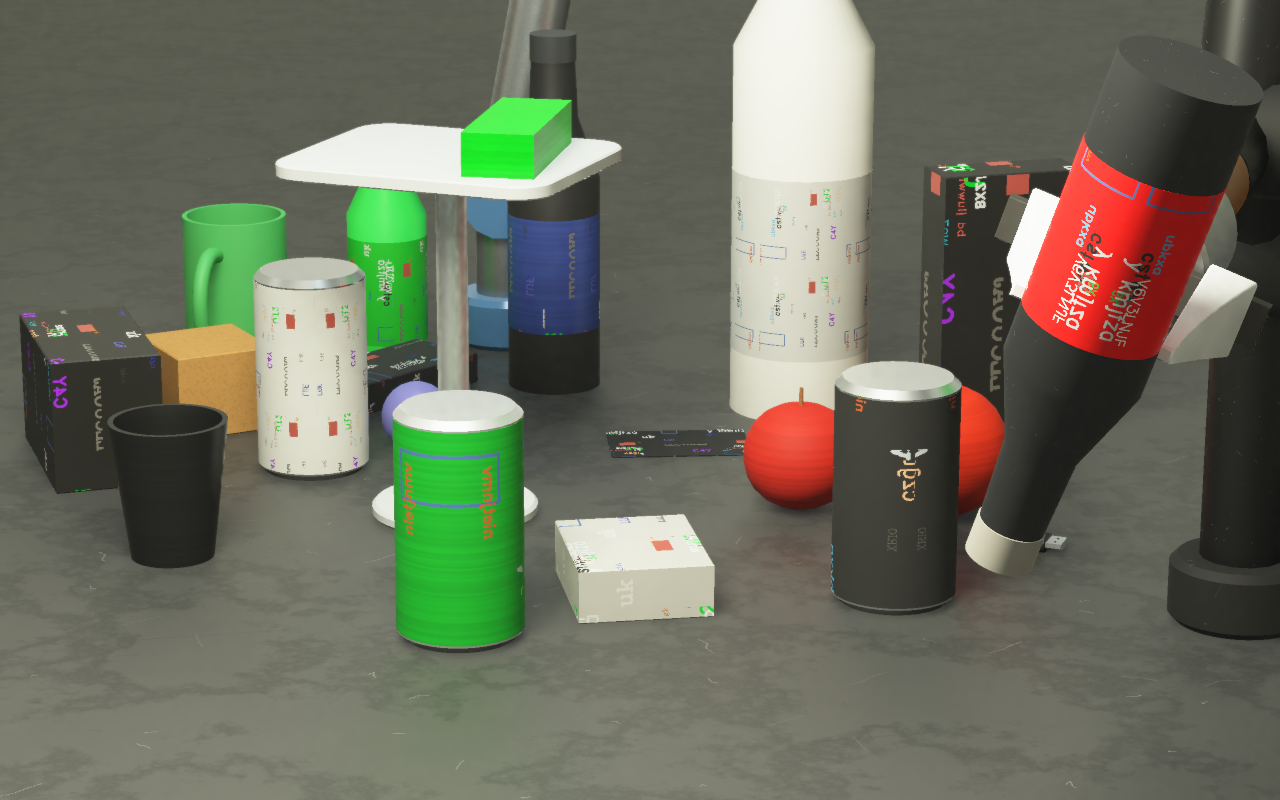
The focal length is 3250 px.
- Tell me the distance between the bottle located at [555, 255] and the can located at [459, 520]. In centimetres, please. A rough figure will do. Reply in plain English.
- Somewhere around 49cm.
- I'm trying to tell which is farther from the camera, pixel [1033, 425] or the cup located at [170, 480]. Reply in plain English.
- The cup located at [170, 480], it's more distant.
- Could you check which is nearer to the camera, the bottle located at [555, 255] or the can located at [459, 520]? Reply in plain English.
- Going with the can.
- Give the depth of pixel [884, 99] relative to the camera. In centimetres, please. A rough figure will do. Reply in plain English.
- Pixel [884, 99] sits about 311cm away.
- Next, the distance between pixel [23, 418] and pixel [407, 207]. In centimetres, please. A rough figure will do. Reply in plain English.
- Best guess: 29cm.
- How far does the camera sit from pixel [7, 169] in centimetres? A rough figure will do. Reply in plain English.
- Roughly 278cm.
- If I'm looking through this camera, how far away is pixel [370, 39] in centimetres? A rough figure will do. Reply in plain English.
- Roughly 343cm.
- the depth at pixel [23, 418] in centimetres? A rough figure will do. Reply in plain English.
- 205cm.
